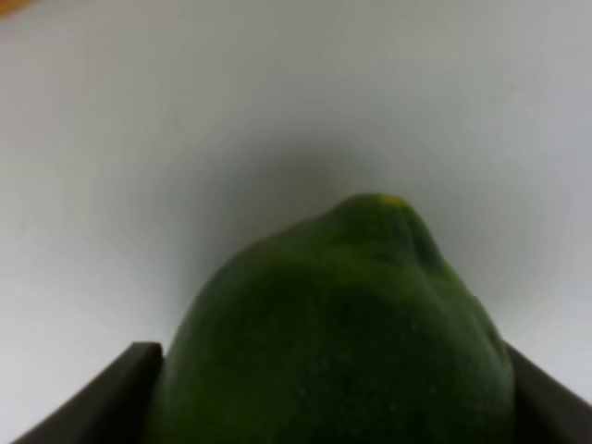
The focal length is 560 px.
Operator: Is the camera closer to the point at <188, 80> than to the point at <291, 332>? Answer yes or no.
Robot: No.
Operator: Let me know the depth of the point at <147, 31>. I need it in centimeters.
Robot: 12.7 cm.
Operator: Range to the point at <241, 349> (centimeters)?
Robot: 9.0 cm.
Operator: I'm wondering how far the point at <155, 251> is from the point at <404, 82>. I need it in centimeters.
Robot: 7.4 cm.
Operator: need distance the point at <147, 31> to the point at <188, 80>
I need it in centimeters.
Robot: 1.3 cm.
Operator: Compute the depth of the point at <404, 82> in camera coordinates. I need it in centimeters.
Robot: 13.4 cm.
